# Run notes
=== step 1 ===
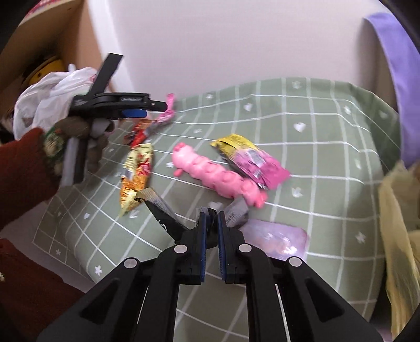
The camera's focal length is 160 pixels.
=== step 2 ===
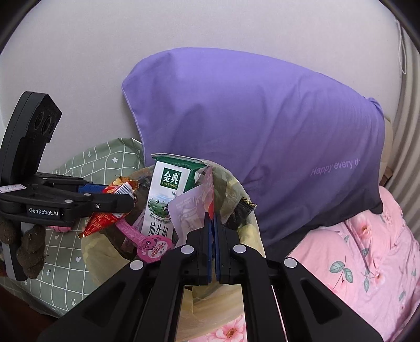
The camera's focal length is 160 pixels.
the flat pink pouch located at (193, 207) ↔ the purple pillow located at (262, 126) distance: 0.213 m
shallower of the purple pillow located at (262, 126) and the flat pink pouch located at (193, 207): the flat pink pouch
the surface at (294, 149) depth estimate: 0.335 m
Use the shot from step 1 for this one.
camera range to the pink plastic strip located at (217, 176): 0.194 m
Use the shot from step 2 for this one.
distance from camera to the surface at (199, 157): 0.305 m
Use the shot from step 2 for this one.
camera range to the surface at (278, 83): 0.280 m
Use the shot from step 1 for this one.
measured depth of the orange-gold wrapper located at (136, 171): 0.228 m
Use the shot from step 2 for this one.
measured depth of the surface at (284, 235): 0.411 m
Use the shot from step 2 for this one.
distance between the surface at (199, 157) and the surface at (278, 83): 0.231 m
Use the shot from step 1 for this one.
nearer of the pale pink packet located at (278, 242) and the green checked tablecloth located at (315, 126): the pale pink packet
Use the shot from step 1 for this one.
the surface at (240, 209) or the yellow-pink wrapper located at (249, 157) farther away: the yellow-pink wrapper located at (249, 157)
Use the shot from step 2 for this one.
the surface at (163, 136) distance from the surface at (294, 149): 0.286 m
